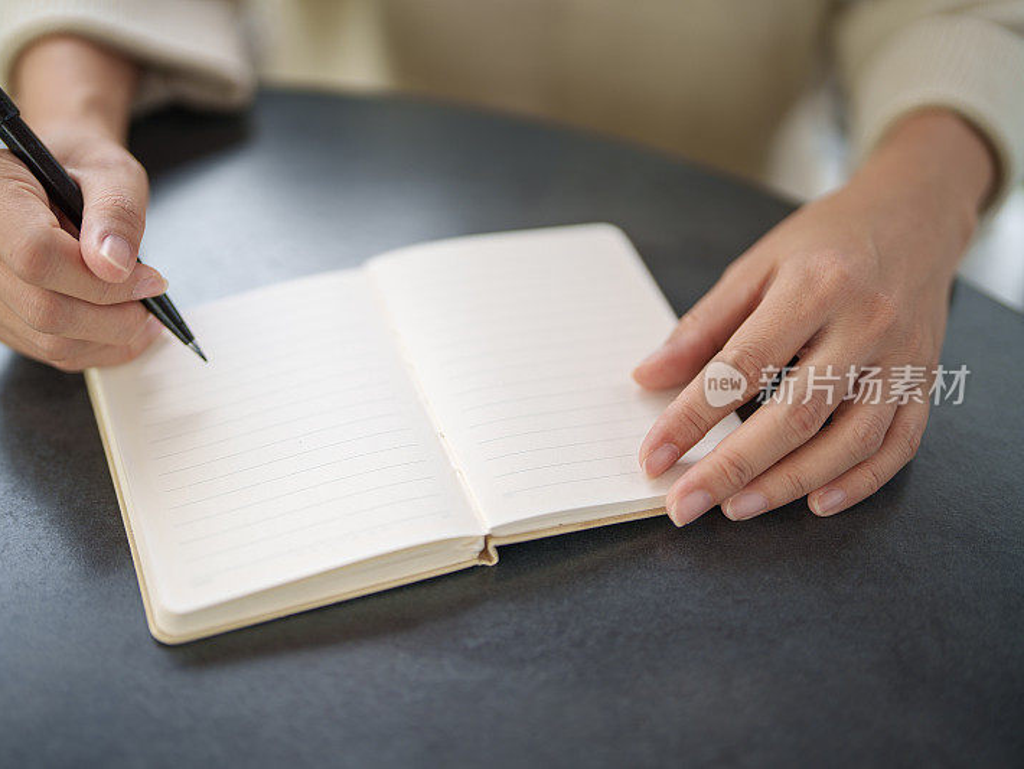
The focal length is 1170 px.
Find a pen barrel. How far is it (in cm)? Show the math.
Position in the image: (43, 168)
Edges: (6, 121), (81, 225)
Span in pixels = sqrt((81 - 6)^2 + (225 - 121)^2) = 128 px
True span ≈ 3.9 cm
Depth = focal length * true span / span in pixels = 1170 * 3.9 / 128 = 35.6 cm
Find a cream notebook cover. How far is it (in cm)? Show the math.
Position in the image: (387, 426)
Edges: (127, 512), (669, 328)
Span in pixels = sqrt((669 - 127)^2 + (512 - 328)^2) = 572 px
True span ≈ 17.7 cm
Depth = focal length * true span / span in pixels = 1170 * 17.7 / 572 = 36.2 cm
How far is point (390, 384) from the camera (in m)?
0.372
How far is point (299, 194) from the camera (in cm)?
47.8
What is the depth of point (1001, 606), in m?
0.326
